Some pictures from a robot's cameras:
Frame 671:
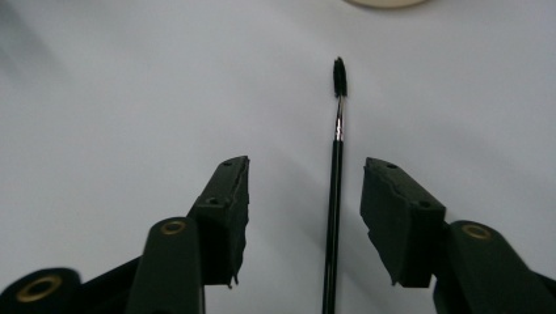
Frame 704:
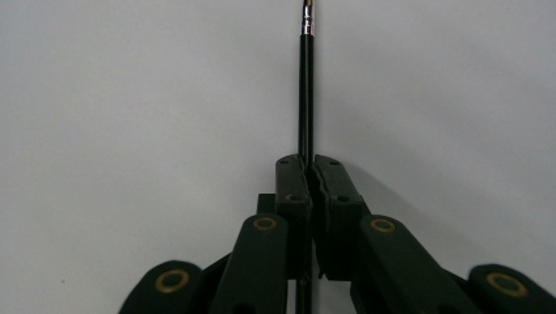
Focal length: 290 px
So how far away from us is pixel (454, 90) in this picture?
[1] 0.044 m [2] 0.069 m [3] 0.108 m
[3]
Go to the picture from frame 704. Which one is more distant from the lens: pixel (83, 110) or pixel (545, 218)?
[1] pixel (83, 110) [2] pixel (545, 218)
[1]
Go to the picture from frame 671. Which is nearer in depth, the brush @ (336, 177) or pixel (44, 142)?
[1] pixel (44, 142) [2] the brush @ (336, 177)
[2]
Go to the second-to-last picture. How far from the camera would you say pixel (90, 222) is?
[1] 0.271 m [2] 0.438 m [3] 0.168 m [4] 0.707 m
[3]
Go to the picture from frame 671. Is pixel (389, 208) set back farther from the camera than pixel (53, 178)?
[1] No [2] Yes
[1]
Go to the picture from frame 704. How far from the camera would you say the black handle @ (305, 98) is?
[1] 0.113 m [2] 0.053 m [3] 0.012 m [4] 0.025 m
[1]
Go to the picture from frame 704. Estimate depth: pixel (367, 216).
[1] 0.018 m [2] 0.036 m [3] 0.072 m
[3]
